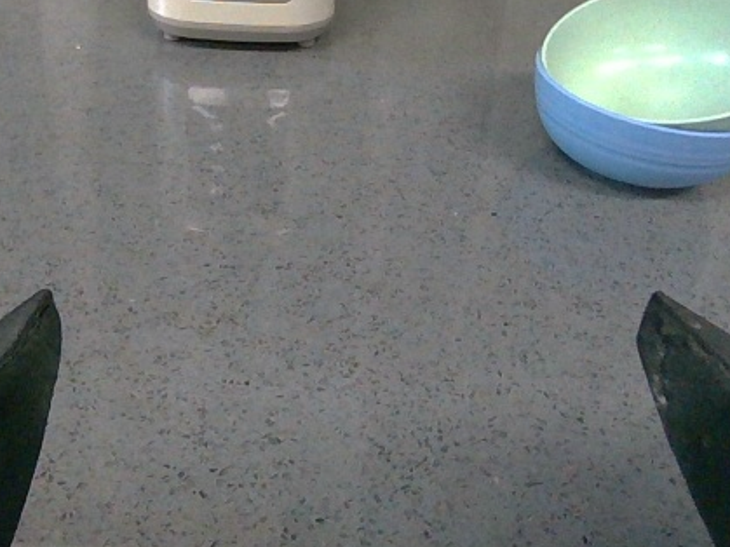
Measured along the approach axis, the fingertips are short of the blue bowl located at <624, 150> by 9 inches.
Measured along the approach axis, the fingertips are short of the green bowl located at <680, 54> by 13 inches.
Measured against the claw, the blue bowl located at <624, 150> lies right.
Relative to my fingers, the green bowl located at <680, 54> is on my right.
